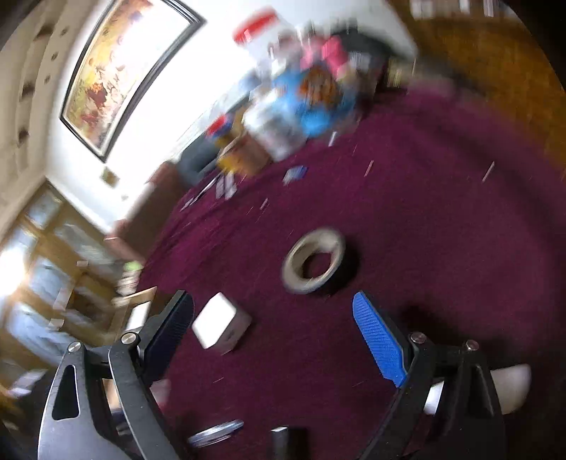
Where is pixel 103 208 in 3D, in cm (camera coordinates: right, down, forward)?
(-245.6, -35.1, 247.0)

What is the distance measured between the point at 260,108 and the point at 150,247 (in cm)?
143.2

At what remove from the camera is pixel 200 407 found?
16.3 centimetres

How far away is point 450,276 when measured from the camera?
0.11 meters

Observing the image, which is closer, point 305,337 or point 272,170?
point 305,337

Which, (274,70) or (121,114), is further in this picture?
(121,114)

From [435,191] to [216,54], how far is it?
170.8 centimetres

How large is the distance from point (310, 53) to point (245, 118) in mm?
180

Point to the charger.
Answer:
[220, 326]

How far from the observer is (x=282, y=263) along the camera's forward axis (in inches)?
8.90

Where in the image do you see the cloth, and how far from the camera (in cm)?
[425,212], 14.5 cm

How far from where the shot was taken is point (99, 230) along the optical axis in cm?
265.9

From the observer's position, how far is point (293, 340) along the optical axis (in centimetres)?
16.0

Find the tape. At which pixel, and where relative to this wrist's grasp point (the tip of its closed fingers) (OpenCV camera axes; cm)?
(313, 260), offset (3.7, -1.0, 6.9)

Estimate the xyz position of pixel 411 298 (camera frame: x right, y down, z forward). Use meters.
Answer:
(0.093, 0.044, 0.119)

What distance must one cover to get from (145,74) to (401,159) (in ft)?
6.58

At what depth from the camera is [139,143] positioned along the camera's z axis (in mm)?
1745

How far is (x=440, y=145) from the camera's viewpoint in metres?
0.16

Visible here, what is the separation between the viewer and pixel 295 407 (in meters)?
0.12

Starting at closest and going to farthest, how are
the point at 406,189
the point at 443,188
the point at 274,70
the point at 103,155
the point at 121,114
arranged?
the point at 443,188
the point at 406,189
the point at 274,70
the point at 121,114
the point at 103,155
